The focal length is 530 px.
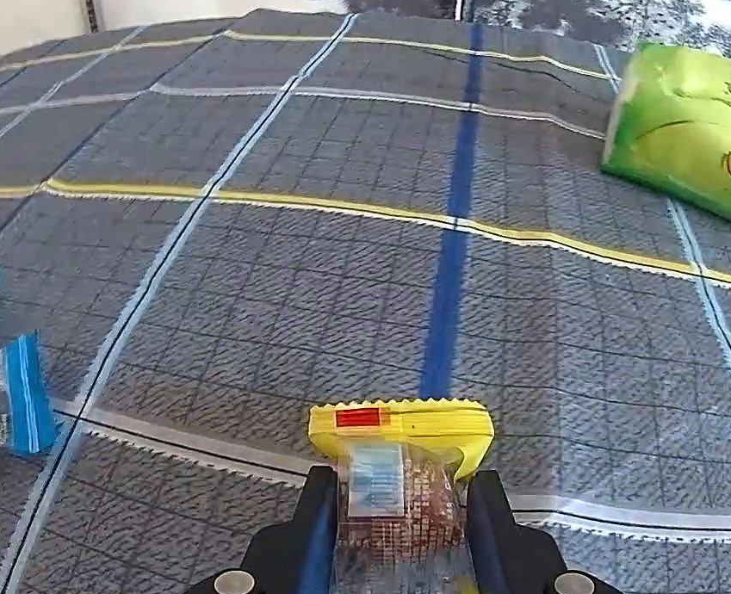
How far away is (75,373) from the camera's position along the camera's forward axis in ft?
0.503

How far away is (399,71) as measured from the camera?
0.313 metres

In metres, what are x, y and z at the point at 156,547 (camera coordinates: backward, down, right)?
(-0.115, 0.061, -0.054)

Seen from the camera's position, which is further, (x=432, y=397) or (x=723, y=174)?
(x=723, y=174)

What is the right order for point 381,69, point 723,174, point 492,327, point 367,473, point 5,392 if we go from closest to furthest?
point 367,473 < point 5,392 < point 492,327 < point 723,174 < point 381,69

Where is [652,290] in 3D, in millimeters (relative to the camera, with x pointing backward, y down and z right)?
(-176, -4, 106)

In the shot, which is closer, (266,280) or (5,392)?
(5,392)

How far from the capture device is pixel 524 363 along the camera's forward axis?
0.506 feet

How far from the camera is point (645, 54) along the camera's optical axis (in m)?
0.214

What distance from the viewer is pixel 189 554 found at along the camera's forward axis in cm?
11.4

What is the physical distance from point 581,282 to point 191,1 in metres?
0.619

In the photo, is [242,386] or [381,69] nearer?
[242,386]

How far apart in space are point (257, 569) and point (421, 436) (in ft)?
0.157

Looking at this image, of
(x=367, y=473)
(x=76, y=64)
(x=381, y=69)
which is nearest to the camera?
(x=367, y=473)

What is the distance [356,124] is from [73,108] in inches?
7.98

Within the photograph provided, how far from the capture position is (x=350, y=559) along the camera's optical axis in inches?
3.76

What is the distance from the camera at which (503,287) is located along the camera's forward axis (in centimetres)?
17.6

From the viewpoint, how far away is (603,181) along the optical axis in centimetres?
22.8

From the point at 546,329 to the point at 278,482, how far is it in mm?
95

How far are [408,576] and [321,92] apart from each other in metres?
0.263

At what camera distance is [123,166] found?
24.0cm

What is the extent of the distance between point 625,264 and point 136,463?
18.3 cm

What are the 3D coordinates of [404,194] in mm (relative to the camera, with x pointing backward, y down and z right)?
(-215, -42, 16)
